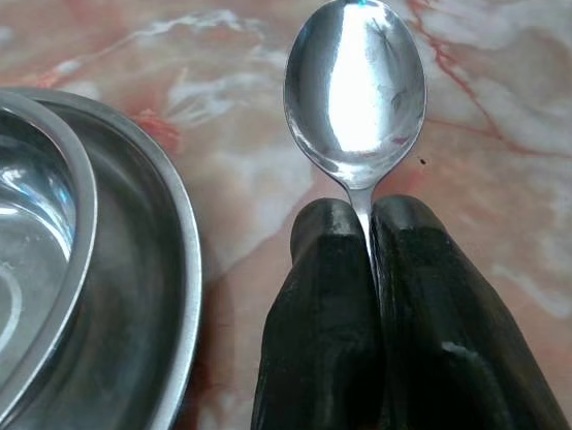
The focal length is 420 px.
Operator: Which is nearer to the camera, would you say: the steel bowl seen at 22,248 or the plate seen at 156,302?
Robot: plate
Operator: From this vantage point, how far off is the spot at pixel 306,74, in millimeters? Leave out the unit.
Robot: 118
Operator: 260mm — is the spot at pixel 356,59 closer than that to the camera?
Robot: Yes.
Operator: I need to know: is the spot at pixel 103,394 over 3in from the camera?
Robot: Yes.
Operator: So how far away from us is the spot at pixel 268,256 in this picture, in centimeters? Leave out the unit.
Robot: 16
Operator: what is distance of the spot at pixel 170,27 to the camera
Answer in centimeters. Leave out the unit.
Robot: 25
